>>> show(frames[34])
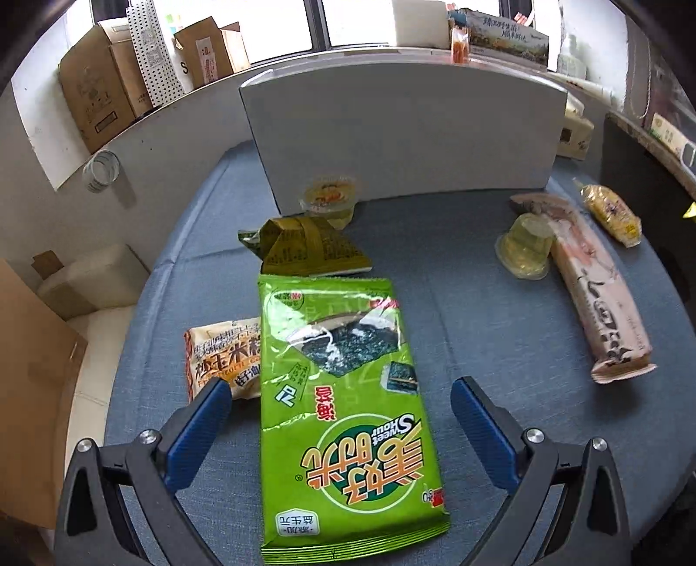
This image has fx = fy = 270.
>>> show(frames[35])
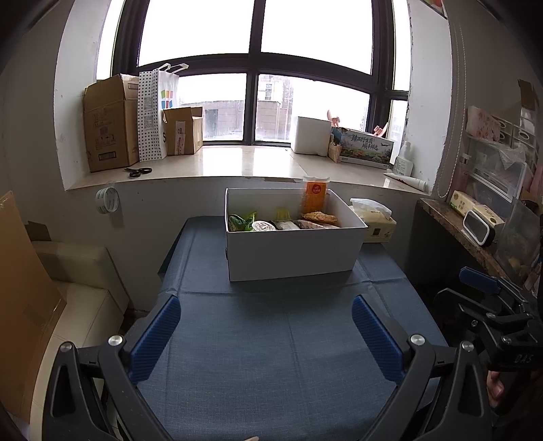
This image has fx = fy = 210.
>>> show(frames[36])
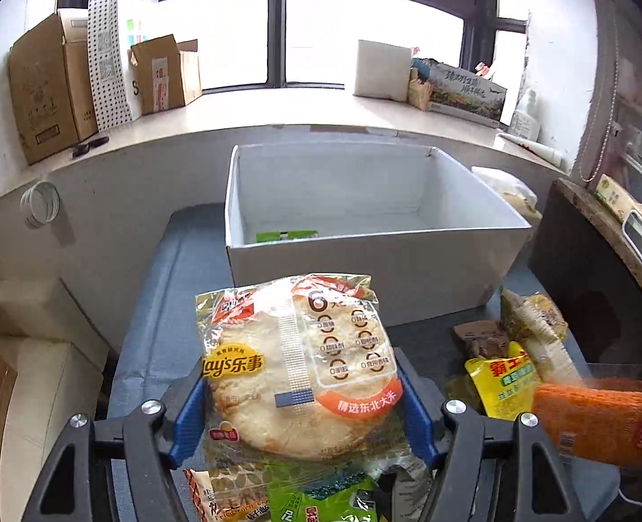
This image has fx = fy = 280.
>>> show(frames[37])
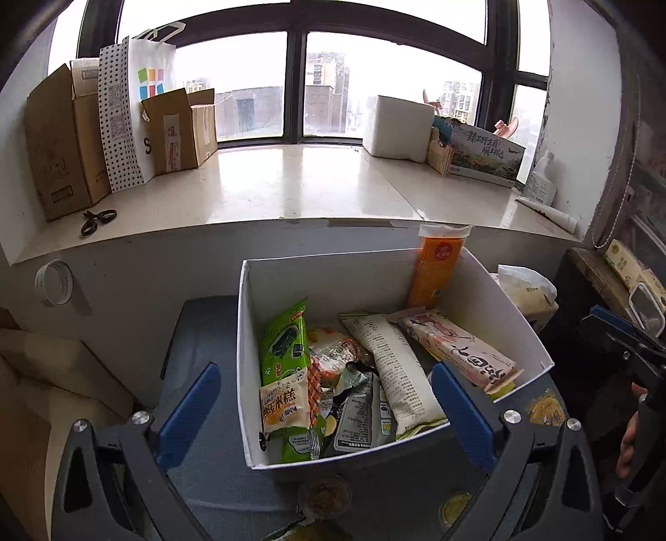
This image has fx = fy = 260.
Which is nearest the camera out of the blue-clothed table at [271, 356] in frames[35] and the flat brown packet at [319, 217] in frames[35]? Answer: the blue-clothed table
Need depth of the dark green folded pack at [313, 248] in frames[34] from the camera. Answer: around 15.7 centimetres
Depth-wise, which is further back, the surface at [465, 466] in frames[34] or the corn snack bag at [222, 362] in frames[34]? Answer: the corn snack bag at [222, 362] in frames[34]
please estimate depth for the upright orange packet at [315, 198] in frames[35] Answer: around 55.9 centimetres
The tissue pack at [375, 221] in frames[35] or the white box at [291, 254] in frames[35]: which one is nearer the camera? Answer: the white box
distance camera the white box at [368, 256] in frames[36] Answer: around 19.2 centimetres
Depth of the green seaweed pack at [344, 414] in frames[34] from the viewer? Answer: around 10.3 centimetres
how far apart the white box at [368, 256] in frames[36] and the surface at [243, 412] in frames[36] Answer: around 13.8 centimetres
